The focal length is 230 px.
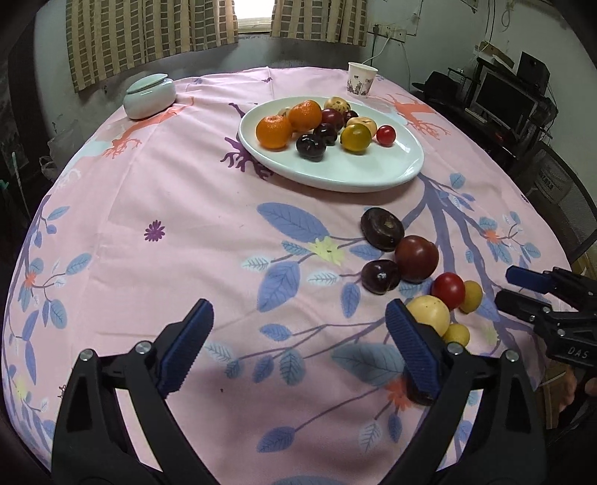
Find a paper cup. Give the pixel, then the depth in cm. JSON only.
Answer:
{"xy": [361, 79], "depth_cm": 42.7}

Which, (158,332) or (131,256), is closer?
(158,332)

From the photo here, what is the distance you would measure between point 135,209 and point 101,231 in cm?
5.2

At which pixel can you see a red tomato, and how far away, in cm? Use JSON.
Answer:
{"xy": [448, 290], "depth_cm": 15.5}

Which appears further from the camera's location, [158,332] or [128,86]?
[128,86]

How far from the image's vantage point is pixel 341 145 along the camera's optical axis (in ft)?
0.99

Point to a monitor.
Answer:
(504, 99)

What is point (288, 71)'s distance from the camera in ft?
1.88

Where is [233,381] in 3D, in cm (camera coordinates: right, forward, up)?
(-4.4, 12.8, -9.8)

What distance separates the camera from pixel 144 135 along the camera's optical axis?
0.33m

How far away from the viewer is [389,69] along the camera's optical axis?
3.304 ft

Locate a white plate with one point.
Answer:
(373,175)

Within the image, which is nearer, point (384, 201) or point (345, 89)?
point (384, 201)

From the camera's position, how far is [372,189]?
0.23m

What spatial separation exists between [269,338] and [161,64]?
1.29 meters

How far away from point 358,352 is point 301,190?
0.17m

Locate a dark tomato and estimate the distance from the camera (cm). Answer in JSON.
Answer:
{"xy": [416, 258], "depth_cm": 16.6}

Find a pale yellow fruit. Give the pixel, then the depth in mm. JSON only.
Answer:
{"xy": [429, 315], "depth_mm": 135}

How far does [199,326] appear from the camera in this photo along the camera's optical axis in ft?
0.31

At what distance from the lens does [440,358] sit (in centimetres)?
6.4

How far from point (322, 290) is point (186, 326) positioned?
11.3 centimetres

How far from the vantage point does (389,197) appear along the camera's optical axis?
0.25 meters

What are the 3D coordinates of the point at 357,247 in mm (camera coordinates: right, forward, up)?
(54, 204, -10)
